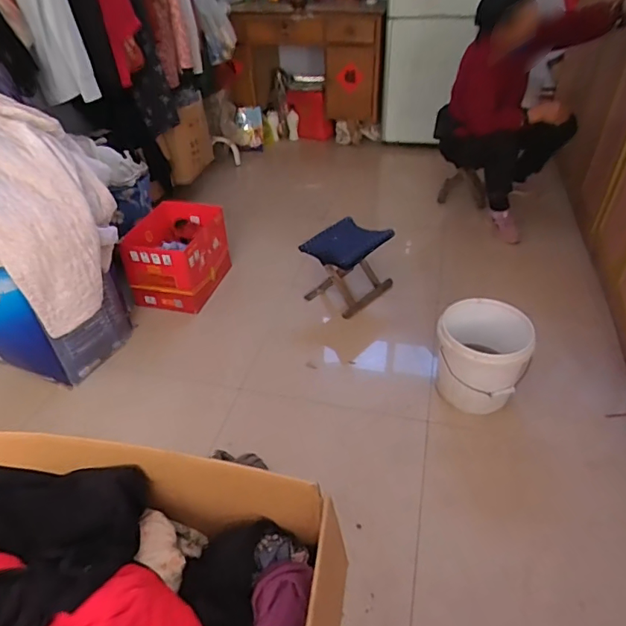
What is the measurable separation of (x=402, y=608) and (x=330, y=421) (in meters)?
0.516

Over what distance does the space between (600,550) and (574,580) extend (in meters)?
0.106

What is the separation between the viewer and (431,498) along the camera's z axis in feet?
3.903

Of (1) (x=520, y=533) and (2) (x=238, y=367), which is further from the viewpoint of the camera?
(2) (x=238, y=367)

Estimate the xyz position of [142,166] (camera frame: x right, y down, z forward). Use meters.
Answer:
(-0.643, -0.553, 1.823)

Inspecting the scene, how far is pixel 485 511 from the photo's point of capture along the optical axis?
1179 millimetres

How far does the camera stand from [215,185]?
8.510 ft

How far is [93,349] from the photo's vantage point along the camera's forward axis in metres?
1.510

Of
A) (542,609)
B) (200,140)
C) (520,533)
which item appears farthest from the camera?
(200,140)

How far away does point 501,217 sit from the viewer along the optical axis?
203.7 centimetres

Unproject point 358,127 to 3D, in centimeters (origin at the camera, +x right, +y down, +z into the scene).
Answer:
(26.1, -105.8, 274.9)

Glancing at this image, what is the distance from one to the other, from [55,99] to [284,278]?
0.956m

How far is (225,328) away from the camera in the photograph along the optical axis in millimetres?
1721

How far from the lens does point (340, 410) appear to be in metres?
1.431

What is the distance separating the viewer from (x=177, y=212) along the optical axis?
185.7 centimetres

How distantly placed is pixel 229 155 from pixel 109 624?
96.57 inches

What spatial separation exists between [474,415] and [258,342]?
74.3 cm

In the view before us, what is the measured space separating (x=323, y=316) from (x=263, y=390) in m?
0.387

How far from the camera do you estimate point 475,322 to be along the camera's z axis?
1369 mm

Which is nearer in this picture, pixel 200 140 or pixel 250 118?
pixel 200 140

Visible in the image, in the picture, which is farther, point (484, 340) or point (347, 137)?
point (347, 137)

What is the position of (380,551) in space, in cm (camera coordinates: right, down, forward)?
(15.1, 53.2, 107.9)

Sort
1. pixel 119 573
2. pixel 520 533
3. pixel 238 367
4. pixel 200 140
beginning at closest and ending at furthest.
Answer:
pixel 119 573
pixel 520 533
pixel 238 367
pixel 200 140
